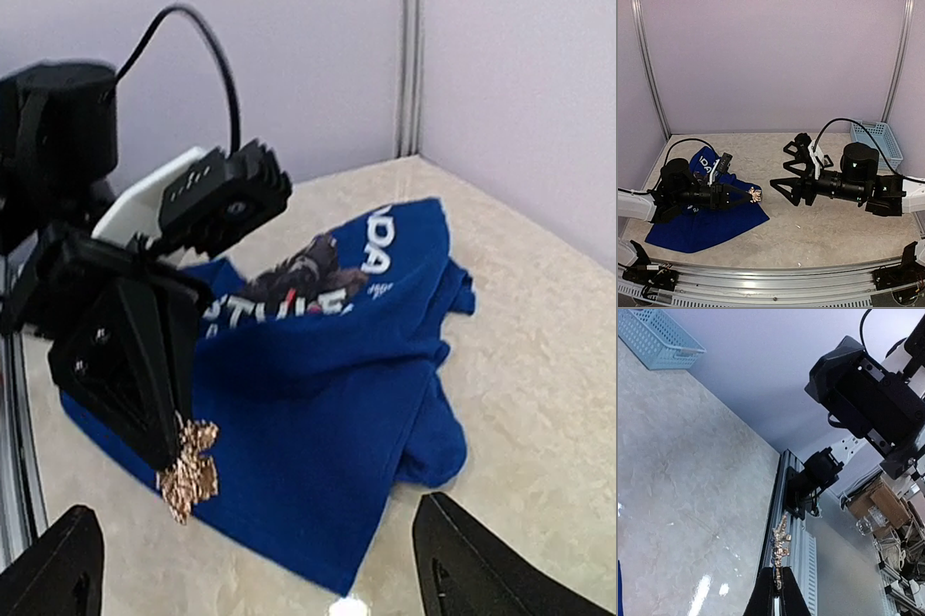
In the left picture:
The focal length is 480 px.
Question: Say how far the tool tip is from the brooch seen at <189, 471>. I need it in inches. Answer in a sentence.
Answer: The brooch seen at <189, 471> is located 2.9 in from the end effector's fingertips.

